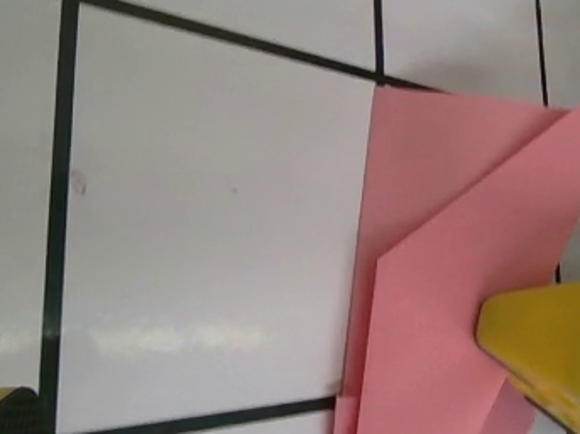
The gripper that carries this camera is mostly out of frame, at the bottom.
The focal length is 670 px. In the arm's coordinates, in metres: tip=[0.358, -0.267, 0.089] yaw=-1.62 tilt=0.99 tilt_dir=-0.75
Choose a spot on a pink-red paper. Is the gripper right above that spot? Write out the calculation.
Pink-red paper: at (477, 183)
Going straight down, the gripper lands at: (120, 388)
Error right in the picture ≈ 0.110 m
Error up in the picture ≈ 0.061 m
Picture right, in the arm's axes = (cos(yaw), sin(yaw)) = (cos(-1.62), sin(-1.62)) = (-0.049, -0.999)
Picture up, in the arm's axes = (-sin(yaw), cos(yaw)) = (0.999, -0.049)
Move = error right · picture right + error up · picture up = 0.110 · (-0.049, -0.999) + 0.061 · (0.999, -0.049) = (0.056, -0.113) m
Goal = tip + move = (0.358, -0.267) + (0.056, -0.113) = (0.414, -0.380) m
Length of the move = √(0.056² + (-0.113)²) = 0.126 m
Lined up (within 0.02 m)? 0.126 ≥ 0.02, so no
